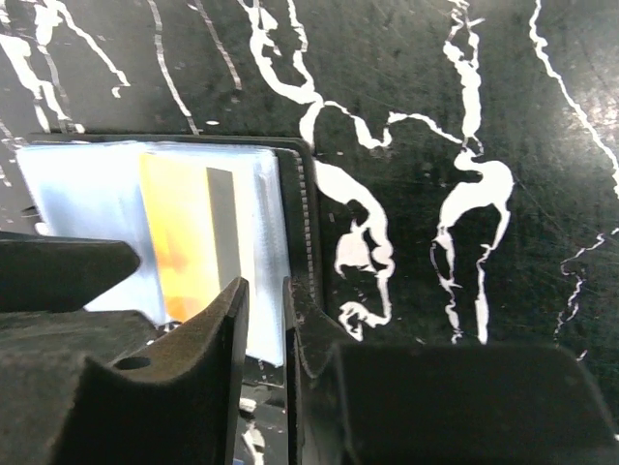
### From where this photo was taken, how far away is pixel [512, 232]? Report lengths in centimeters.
That's 13.0 cm.

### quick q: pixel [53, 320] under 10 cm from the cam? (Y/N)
N

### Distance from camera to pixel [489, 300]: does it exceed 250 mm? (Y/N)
N

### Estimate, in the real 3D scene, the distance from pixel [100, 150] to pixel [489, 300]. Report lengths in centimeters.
~16.8 cm

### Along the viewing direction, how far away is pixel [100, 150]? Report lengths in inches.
Approximately 7.1 in.

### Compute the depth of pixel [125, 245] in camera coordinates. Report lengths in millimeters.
The depth is 186 mm.

